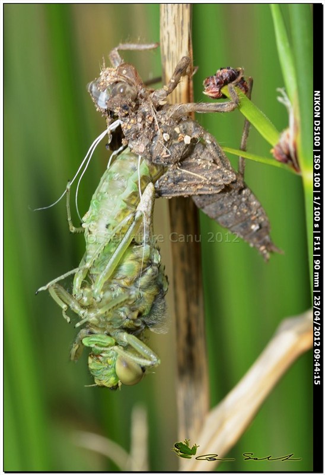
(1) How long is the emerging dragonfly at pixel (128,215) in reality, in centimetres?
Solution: close to 3.0 centimetres
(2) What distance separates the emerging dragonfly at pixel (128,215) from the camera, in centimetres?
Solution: I'd estimate 5.0 centimetres.
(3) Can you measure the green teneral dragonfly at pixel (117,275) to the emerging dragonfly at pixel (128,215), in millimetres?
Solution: About 6 millimetres, straight-line.
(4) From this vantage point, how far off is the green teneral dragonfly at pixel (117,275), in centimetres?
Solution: Looks like 5.2 centimetres.
